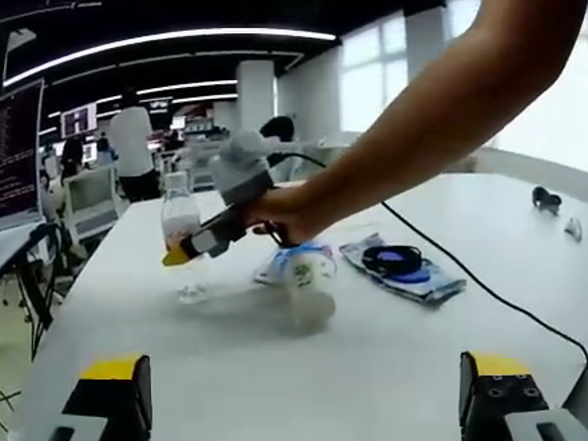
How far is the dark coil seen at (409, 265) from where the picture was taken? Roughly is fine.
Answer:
Its depth is about 44 cm.
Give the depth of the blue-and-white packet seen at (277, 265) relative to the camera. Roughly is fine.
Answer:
The camera is 46 cm from the blue-and-white packet seen at (277, 265).
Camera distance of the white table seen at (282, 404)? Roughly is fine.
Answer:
Approximately 22 cm.
